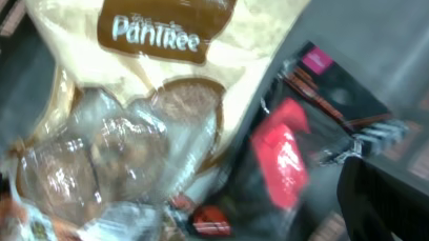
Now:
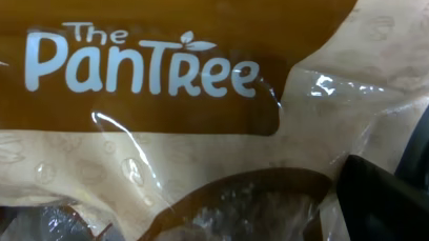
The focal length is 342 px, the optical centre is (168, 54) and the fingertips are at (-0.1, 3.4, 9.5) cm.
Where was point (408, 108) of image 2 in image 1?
[258, 61]
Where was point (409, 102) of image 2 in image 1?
[258, 58]
